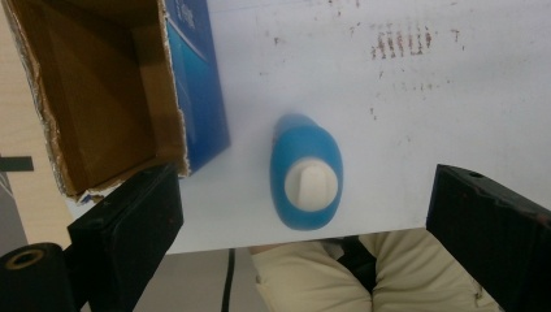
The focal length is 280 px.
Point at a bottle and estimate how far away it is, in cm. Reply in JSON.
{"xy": [307, 170], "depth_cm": 16.3}
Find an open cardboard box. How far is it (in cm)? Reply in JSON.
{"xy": [107, 83], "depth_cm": 26.9}
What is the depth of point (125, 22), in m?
0.306
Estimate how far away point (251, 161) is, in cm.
36.2
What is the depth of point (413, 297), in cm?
50.8
